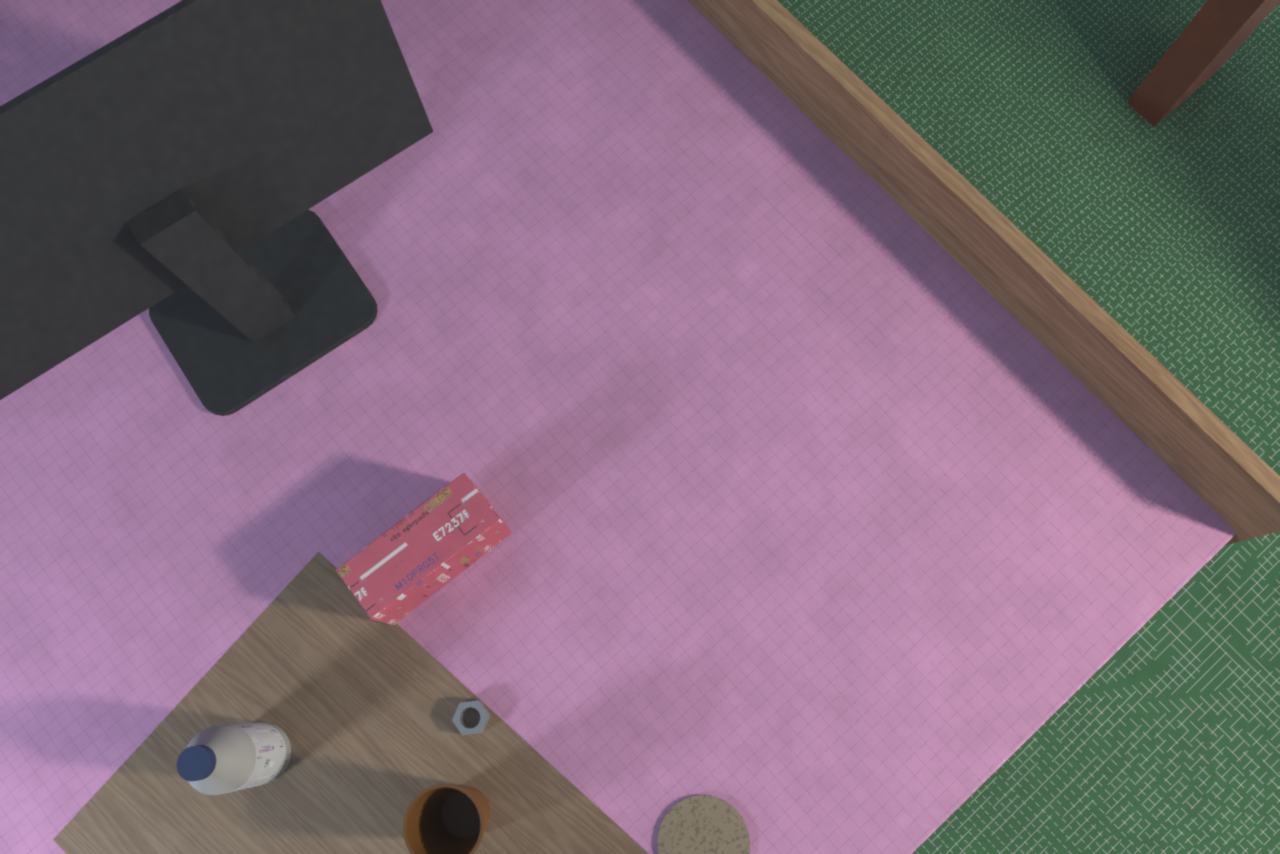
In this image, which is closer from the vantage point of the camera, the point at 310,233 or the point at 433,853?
the point at 433,853

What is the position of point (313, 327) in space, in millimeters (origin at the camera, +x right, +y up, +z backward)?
(-365, 111, -1197)

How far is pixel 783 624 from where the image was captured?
3.670 feet

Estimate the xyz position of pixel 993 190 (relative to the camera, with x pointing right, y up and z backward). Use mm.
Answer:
(728, 487, -2207)

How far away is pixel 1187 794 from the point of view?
191.7cm

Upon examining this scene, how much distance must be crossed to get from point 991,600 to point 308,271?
0.830m

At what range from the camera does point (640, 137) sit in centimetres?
125.7

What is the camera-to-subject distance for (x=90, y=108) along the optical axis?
807 millimetres

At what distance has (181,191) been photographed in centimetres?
94.3

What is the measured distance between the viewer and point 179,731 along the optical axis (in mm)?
1103

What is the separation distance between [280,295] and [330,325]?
0.061 meters

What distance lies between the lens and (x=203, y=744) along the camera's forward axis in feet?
3.154

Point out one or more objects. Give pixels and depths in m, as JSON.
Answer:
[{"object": "cup", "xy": [446, 820], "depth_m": 1.074}, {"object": "nut", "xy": [460, 713], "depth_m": 1.086}]

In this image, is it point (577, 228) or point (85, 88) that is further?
point (577, 228)

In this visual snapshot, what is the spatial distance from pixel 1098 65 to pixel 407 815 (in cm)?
208.3

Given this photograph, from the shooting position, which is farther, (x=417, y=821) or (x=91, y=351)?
(x=91, y=351)

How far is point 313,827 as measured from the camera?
1.078 meters

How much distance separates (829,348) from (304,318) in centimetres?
58.7
